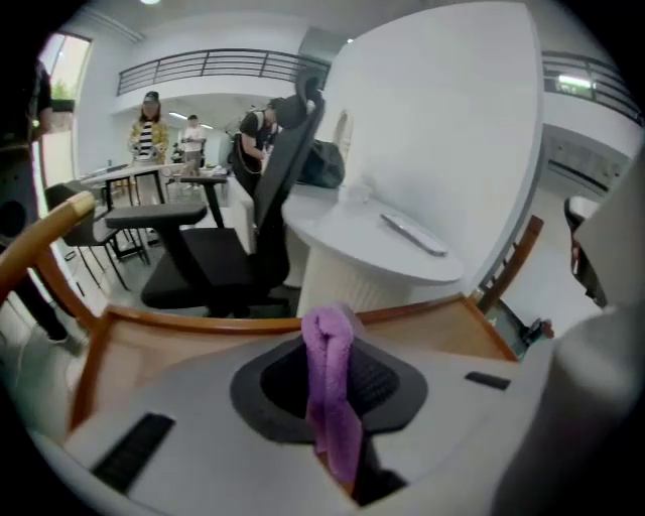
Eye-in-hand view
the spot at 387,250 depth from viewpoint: 19 cm
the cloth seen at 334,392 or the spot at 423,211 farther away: the spot at 423,211
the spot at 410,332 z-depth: 18 cm
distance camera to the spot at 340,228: 22 cm
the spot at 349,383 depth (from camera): 8 cm
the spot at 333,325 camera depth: 9 cm
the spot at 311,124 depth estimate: 27 cm
